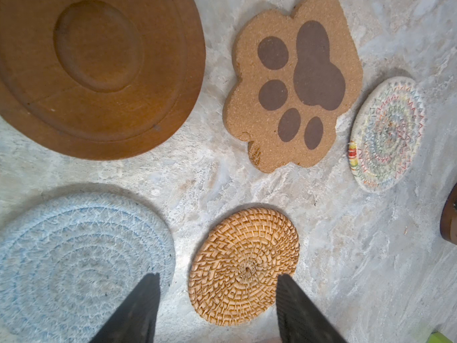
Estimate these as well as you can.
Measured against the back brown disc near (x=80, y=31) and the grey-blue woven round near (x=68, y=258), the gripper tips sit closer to the grey-blue woven round.
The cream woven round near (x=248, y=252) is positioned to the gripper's right.
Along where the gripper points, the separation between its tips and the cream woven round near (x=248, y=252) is eight centimetres.
